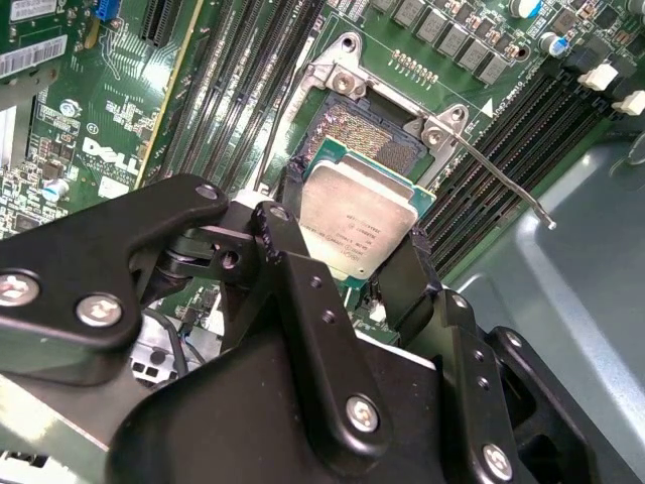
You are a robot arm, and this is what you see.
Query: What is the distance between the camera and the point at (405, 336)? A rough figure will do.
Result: about 13 cm
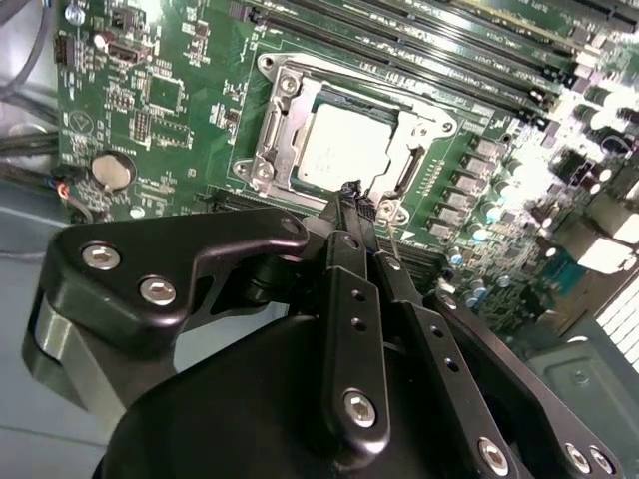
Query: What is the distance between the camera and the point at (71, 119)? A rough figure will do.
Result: about 20 cm
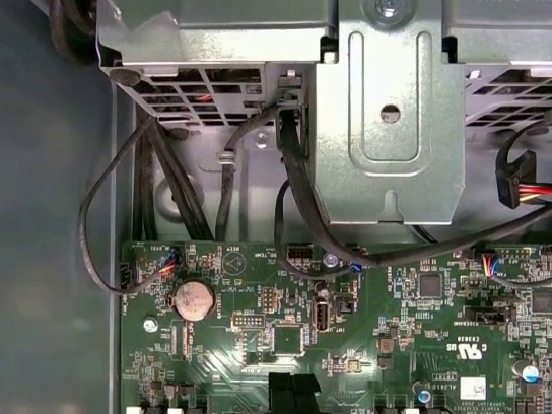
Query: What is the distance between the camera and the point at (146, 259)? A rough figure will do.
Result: about 21 cm
